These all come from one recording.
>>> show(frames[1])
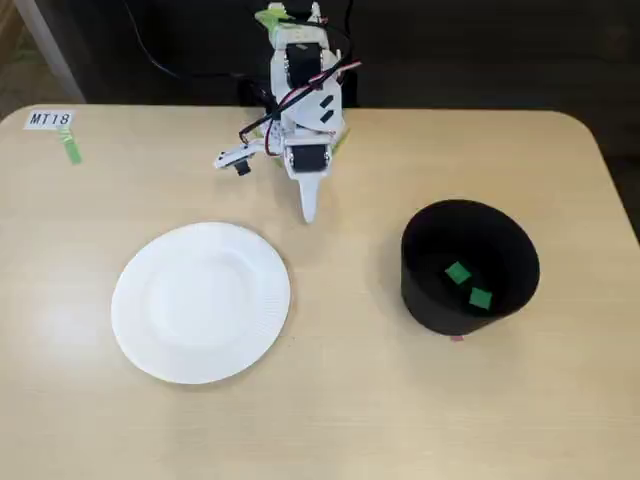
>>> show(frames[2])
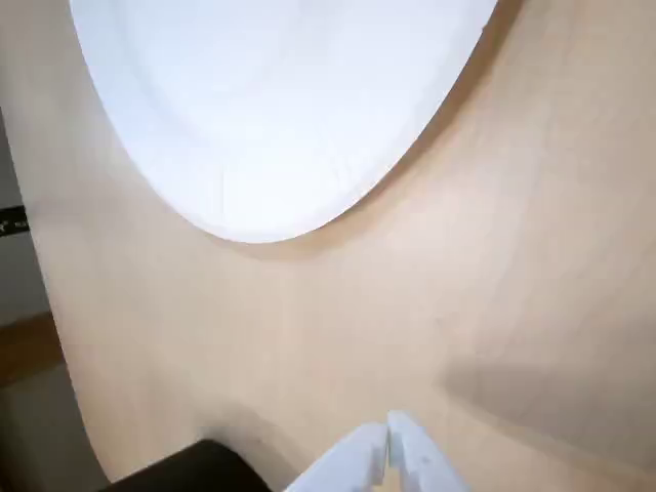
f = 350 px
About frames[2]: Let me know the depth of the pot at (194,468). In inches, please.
6.6
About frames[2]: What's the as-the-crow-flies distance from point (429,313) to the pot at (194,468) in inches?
5.5
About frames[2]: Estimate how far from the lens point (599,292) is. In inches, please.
2.7
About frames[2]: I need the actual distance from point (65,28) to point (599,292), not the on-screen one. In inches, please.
9.2
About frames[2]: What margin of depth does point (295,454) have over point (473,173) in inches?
2.8
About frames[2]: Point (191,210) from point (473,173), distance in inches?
4.0
